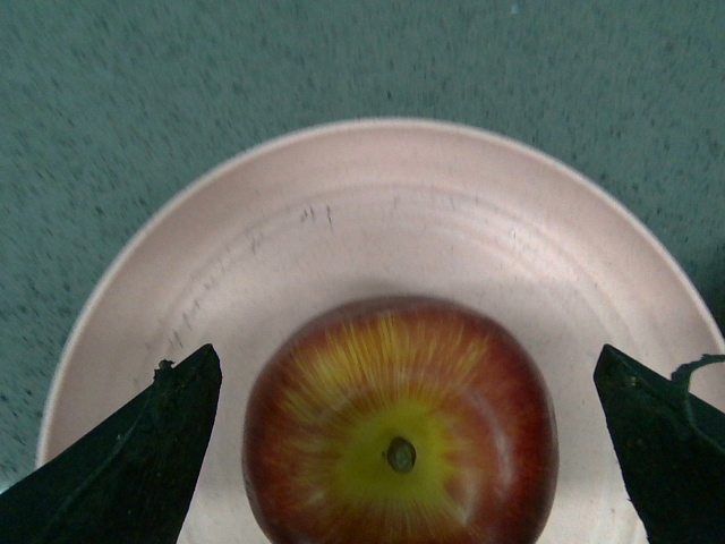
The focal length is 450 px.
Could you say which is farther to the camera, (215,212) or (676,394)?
(215,212)

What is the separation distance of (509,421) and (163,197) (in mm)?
162

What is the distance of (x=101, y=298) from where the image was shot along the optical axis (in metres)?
0.15

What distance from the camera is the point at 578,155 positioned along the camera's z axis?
20.3cm

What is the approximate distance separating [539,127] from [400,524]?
180mm

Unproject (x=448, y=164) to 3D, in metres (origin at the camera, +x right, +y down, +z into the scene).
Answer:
(0.033, -0.043, 0.172)

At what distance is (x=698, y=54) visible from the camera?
8.72 inches

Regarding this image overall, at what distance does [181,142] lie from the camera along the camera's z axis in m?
0.20

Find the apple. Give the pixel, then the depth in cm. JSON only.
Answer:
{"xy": [399, 425], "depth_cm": 9.4}

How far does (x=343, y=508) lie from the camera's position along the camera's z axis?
9.2 centimetres

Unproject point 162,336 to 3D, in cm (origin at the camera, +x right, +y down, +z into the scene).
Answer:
(-7.1, 2.0, 16.1)

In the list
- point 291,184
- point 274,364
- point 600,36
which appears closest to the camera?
point 274,364

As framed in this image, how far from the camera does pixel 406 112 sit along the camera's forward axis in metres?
0.20

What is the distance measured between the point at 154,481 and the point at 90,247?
0.14 metres

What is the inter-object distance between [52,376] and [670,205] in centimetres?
26.5

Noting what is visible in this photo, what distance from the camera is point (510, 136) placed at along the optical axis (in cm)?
20.2

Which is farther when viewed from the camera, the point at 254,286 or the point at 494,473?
the point at 254,286

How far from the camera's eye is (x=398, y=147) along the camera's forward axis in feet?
0.56
